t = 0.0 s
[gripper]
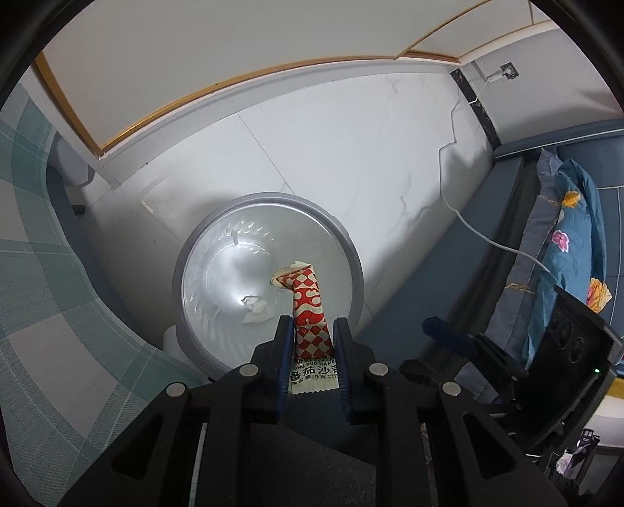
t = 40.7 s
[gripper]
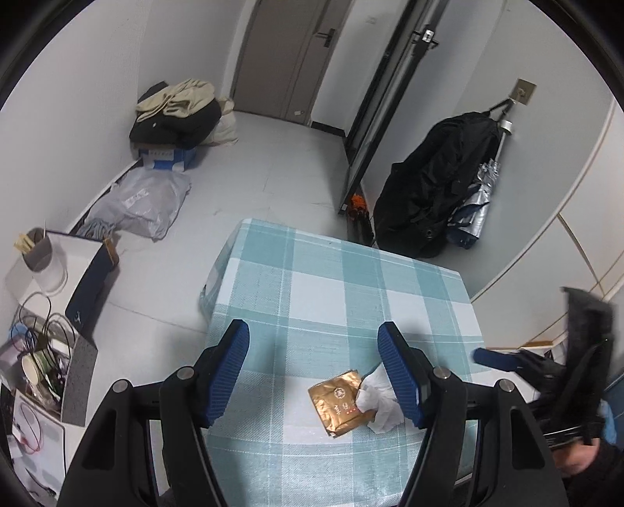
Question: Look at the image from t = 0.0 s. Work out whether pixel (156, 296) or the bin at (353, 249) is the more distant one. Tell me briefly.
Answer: Pixel (156, 296), I'd say.

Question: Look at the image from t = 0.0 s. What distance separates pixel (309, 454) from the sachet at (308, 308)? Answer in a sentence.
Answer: I get 213mm.

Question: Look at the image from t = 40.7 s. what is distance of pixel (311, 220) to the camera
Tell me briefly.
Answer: About 1118mm from the camera.

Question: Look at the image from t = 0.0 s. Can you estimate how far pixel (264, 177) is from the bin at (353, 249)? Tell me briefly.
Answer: Estimated: 286mm.

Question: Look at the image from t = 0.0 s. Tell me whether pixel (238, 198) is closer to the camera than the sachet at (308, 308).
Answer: no

